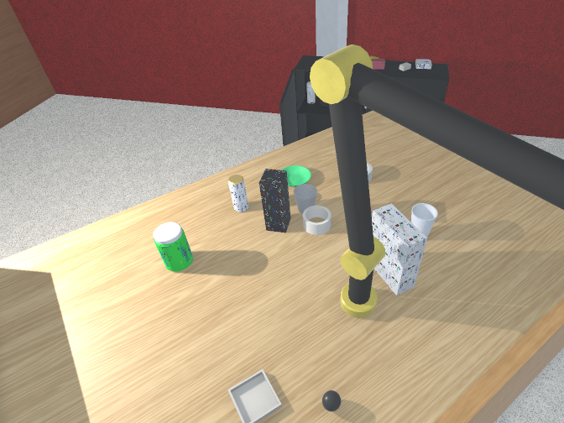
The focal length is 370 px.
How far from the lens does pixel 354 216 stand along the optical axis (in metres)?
0.80

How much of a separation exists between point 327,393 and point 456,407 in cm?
50.8

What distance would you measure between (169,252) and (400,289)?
66.7cm

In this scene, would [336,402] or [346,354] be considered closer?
[336,402]

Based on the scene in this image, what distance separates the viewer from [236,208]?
52.86 inches

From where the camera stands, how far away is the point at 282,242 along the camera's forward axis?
4.027 ft

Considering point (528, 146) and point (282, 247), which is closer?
point (528, 146)

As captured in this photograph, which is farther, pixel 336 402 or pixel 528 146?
pixel 336 402

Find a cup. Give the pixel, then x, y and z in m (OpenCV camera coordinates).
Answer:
[425,214], at (0.466, 0.010, 1.181)

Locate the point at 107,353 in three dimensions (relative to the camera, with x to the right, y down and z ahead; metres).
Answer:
(-0.444, 0.363, 0.997)

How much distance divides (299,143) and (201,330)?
3.068ft

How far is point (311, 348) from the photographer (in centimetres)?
94.9

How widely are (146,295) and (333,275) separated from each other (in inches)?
21.59

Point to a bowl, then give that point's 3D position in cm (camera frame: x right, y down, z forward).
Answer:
(297, 174), at (6.4, -14.5, 148.5)

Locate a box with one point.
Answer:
[398, 248]

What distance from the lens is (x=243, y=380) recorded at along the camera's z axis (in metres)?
0.89

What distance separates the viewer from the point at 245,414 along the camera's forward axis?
0.85 m

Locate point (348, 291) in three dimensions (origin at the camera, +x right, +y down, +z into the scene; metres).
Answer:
(0.182, 0.218, 1.004)

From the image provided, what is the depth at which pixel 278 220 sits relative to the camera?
4.025ft

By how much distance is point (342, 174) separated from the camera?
74.9 cm
